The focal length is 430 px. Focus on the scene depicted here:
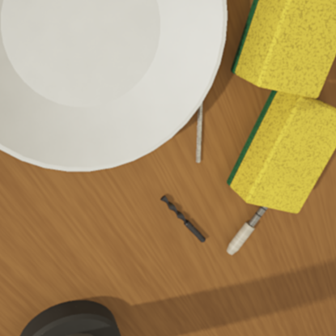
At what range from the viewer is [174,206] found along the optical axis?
367mm

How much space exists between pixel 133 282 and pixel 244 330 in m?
0.17

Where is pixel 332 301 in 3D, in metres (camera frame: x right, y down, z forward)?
(0.200, 0.163, 0.530)

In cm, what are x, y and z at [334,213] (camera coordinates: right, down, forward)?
(17.4, 4.7, 45.6)

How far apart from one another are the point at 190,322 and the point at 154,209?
15.4cm

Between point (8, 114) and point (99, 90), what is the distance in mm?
62

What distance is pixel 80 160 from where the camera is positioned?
294mm

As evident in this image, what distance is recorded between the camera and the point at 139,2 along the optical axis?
0.28 meters

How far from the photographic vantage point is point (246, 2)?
313mm

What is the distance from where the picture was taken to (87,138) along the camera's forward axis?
0.978 feet

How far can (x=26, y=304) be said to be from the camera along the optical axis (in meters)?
0.36

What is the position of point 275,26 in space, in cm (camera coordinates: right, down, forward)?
(7.1, -9.3, 28.8)

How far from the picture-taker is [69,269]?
1.181 feet

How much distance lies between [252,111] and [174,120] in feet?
0.27

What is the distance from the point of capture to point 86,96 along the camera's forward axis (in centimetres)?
29.4

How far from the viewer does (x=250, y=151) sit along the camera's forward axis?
1.182 feet
